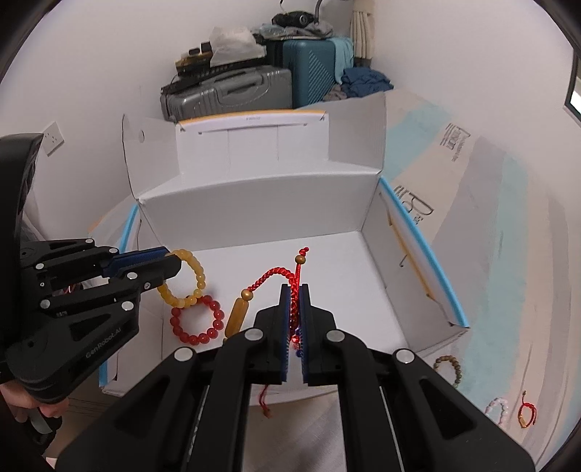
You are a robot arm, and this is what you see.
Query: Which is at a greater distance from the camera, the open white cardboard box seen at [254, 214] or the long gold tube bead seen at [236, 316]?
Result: open white cardboard box
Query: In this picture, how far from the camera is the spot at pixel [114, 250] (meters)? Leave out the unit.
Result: 0.12
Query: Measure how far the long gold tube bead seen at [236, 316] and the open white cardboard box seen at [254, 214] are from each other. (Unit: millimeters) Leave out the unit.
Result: 189
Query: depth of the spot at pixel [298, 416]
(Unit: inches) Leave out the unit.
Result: 8
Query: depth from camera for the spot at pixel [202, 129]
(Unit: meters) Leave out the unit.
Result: 0.41
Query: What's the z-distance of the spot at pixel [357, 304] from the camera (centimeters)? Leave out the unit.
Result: 29
